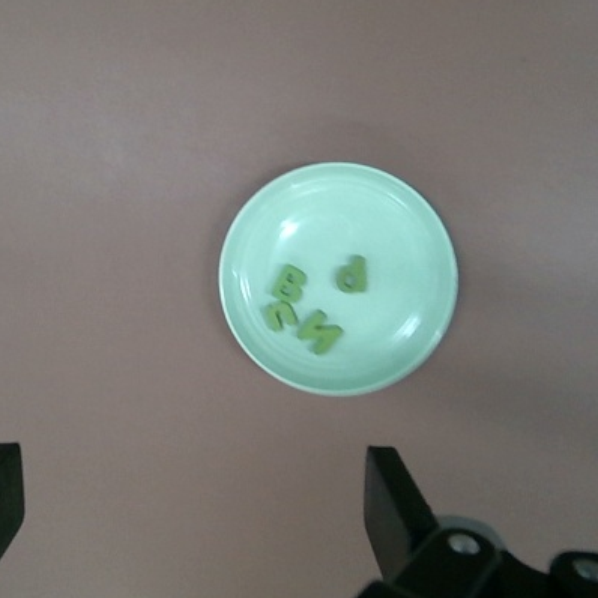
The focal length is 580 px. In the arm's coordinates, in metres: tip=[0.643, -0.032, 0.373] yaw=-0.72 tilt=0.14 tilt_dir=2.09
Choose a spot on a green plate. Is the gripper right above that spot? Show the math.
Green plate: pixel (326, 214)
Going straight down, the gripper lands at: (272, 309)
Error right in the picture ≈ 0.048 m
Error up in the picture ≈ 0.085 m
Picture right, in the arm's axes = (cos(yaw), sin(yaw)) = (cos(-0.72), sin(-0.72)) = (0.752, -0.659)
Picture up, in the arm's axes = (-sin(yaw), cos(yaw)) = (0.659, 0.752)
Move = error right * picture right + error up * picture up = 0.048 * (0.752, -0.659) + 0.085 * (0.659, 0.752) = (0.092, 0.032) m
Target = tip + move = (0.643, -0.032) + (0.092, 0.032) = (0.735, 0.000) m
Length of the move = sqrt(0.092^2 + 0.032^2) = 0.097 m
Lined up (within 0.02 m)? 0.097 >= 0.02, so no
